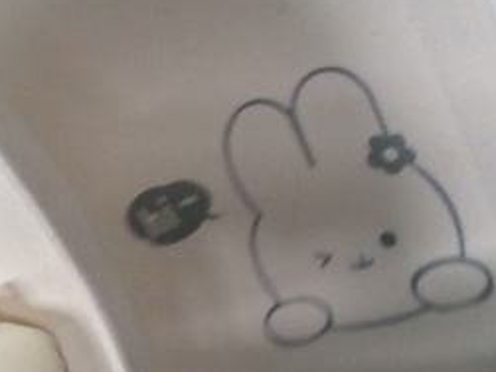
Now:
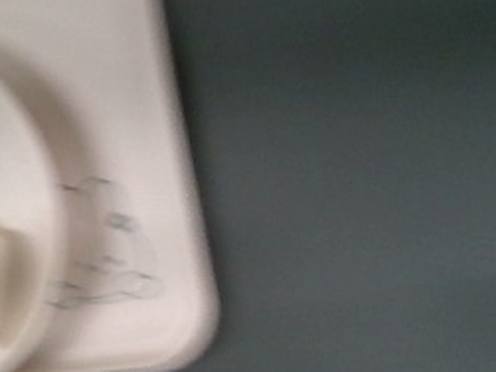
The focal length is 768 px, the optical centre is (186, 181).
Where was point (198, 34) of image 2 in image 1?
out of view
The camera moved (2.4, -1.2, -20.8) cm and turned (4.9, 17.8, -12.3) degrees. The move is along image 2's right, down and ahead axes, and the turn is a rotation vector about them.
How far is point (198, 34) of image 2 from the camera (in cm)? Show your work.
In image 1: out of view, so can't triangulate
Depth ≈ 36.4 cm
